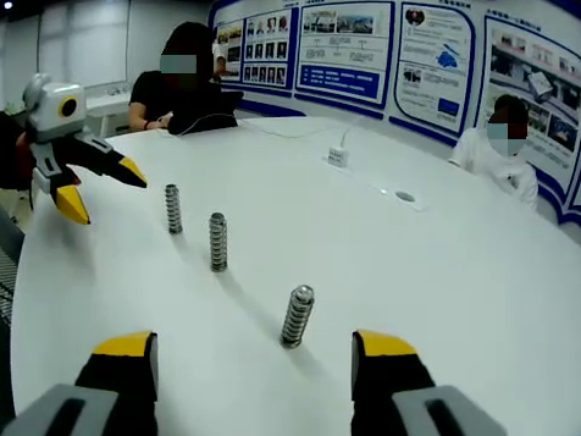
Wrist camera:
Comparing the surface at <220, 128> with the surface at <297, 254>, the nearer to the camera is the surface at <297, 254>.
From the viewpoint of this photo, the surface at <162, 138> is 0.61 m away.
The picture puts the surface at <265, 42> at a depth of 2.80 m.
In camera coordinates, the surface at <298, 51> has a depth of 2.50 m.
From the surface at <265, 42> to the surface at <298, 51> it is 0.66 m.
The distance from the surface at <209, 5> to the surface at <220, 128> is 4.78 m.
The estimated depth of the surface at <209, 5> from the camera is 3.47 m.
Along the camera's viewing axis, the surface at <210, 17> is 3.53 m out.
